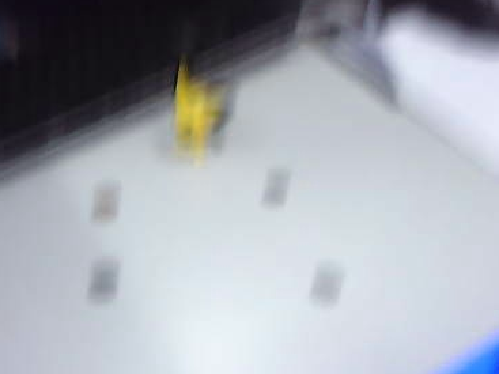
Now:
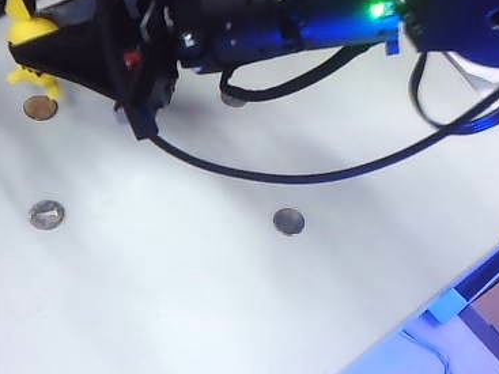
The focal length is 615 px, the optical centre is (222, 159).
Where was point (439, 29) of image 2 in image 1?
moved
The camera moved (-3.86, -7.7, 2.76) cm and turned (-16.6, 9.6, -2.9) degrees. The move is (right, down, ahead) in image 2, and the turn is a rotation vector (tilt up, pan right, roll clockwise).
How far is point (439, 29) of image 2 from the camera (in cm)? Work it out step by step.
Match in image 1: it moved, so can't triangulate
Depth ≈ 25.8 cm
